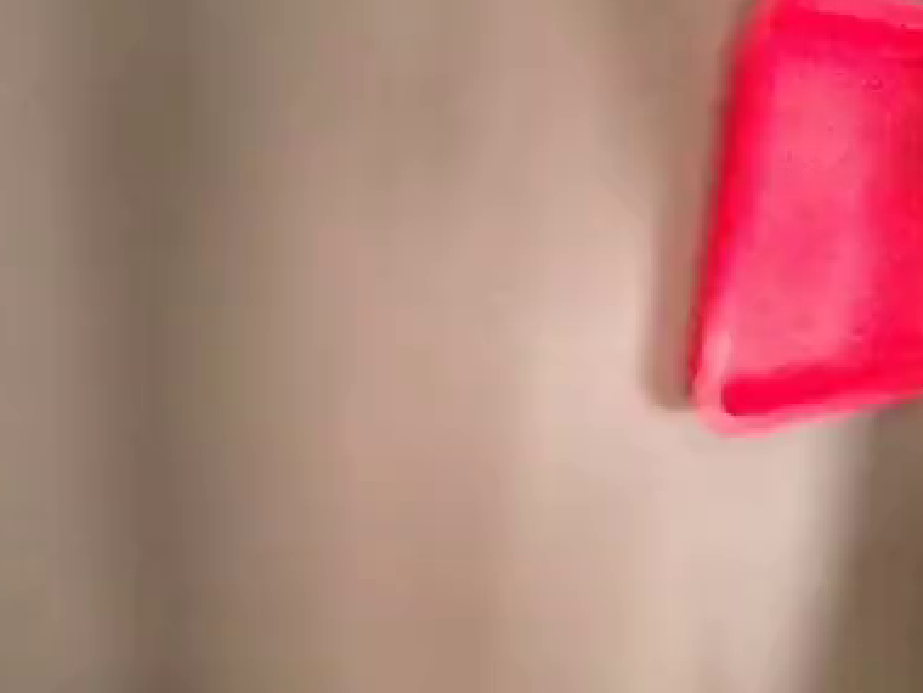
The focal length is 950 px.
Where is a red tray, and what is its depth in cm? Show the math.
Location: (880, 113)
Edges: (831, 410), (899, 0)
Size in the image = √((899 − 831)² + (410 − 0)²) = 416 px
Physical size ≈ 26.3 cm
Distance = focal length × physical size ÷ size in the image = 950 × 26.3 ÷ 416 = 60.1 cm
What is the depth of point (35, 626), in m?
0.396
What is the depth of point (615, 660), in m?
0.643
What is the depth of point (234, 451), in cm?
42.7
